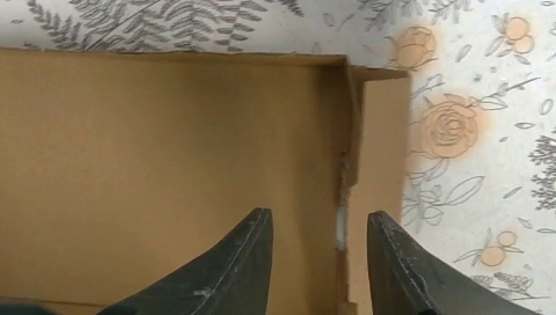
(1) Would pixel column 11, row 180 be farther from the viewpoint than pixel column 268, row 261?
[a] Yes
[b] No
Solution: a
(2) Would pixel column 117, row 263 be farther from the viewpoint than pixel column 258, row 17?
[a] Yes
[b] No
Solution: a
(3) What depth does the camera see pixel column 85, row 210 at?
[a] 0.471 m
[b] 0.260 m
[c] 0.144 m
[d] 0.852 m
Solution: b
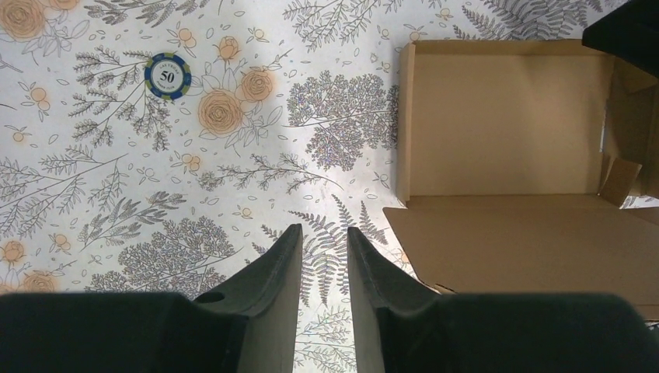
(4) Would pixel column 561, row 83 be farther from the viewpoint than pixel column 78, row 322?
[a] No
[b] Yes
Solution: b
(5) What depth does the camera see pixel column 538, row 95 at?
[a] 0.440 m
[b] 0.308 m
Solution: b
